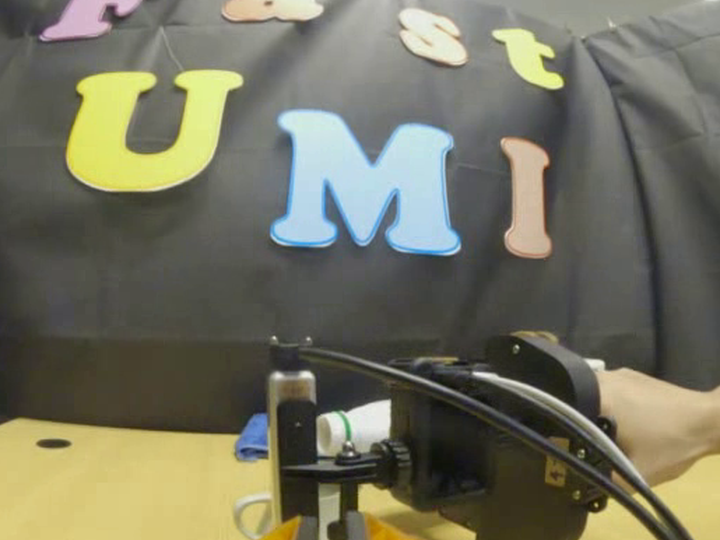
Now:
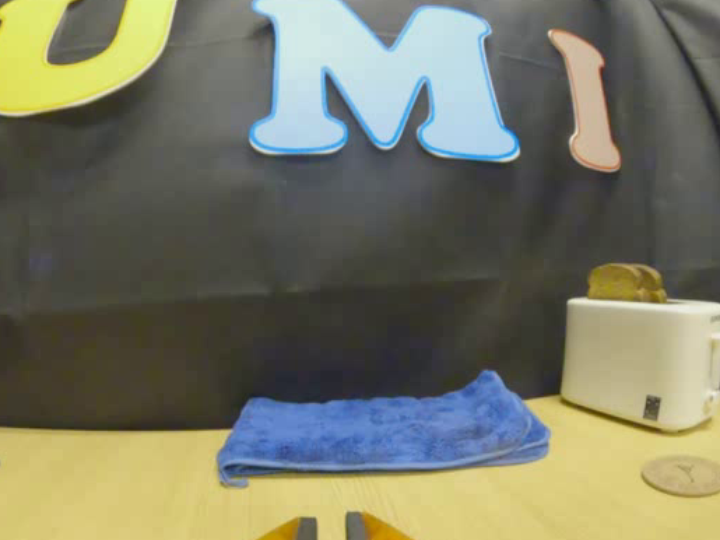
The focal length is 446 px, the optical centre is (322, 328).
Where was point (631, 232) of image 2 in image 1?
[555, 305]
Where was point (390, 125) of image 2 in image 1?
[367, 227]
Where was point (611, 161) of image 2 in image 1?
[541, 249]
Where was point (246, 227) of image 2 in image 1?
[265, 294]
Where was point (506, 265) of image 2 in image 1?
[445, 328]
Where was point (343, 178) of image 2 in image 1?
[332, 263]
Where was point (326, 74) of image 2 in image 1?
[326, 185]
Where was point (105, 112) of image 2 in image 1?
[169, 197]
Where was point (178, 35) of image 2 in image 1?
[224, 138]
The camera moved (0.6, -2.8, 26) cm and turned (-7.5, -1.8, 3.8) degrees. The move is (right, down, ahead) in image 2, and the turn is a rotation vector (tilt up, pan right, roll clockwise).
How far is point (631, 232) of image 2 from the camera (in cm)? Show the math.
In image 1: (555, 305)
Lens distortion: too large to triangulate
Depth by eye ≈ 62.0 cm
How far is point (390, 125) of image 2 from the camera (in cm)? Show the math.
In image 1: (367, 227)
Lens distortion: too large to triangulate
Depth by eye ≈ 53.2 cm
